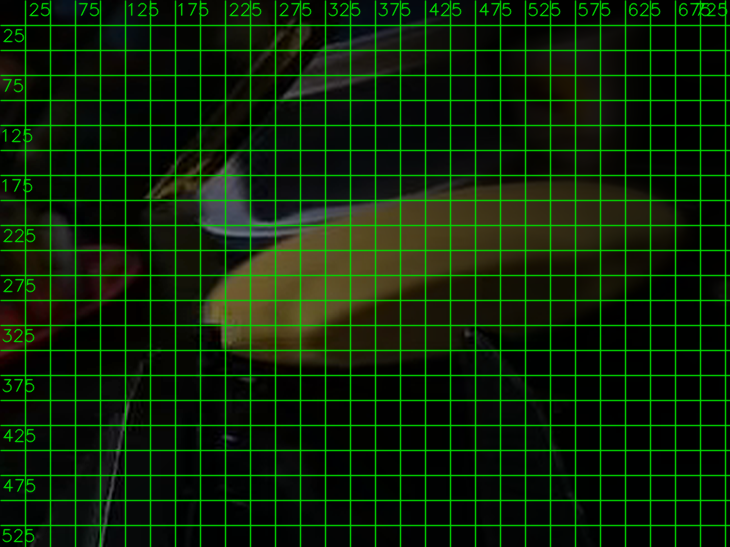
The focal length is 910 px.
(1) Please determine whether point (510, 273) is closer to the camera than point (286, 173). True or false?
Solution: true
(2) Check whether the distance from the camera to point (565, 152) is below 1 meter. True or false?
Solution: true
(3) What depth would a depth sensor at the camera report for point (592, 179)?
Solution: It's roughly 0.540 meters from the lens.
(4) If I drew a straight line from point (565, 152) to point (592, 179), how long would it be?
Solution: About 0.034 meters apart.
